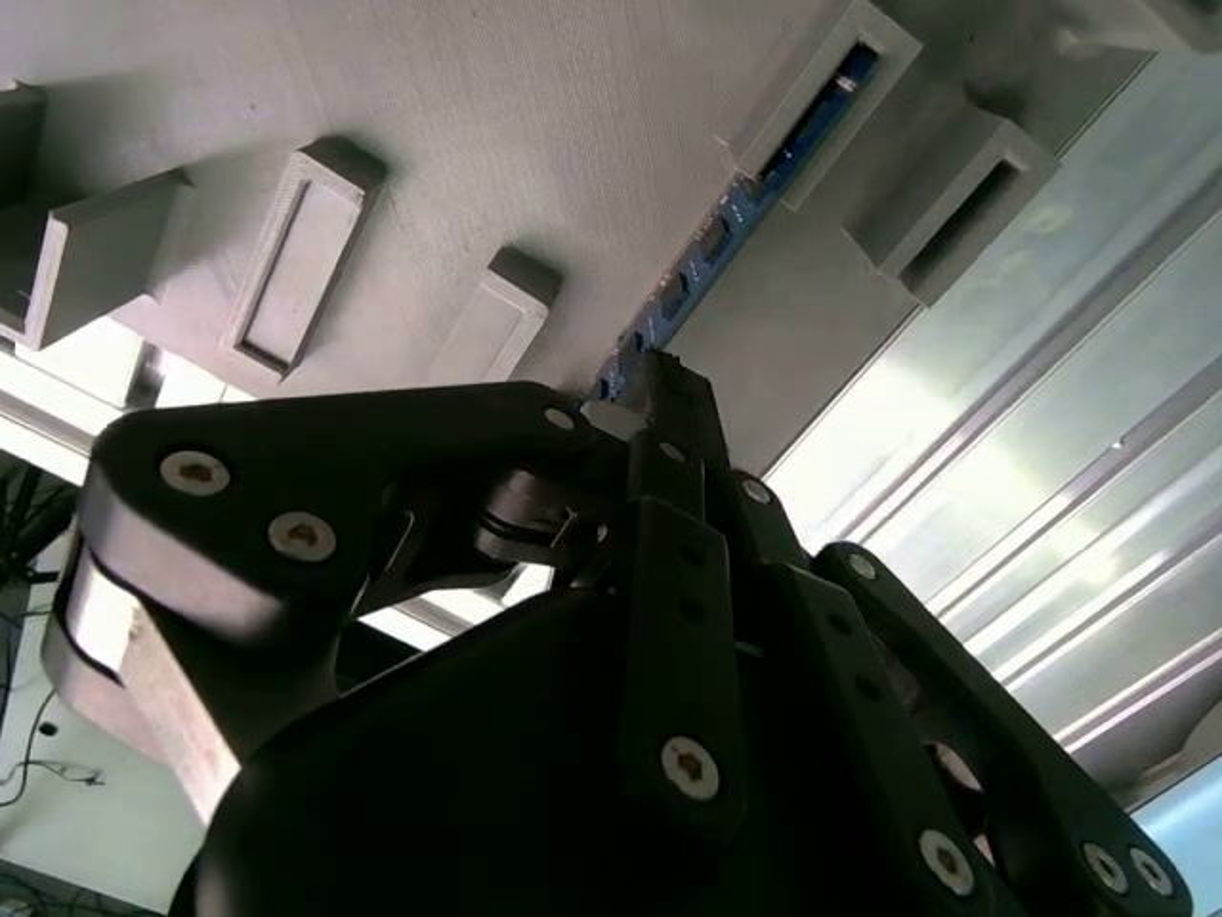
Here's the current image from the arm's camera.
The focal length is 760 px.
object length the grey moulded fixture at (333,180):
2 inches
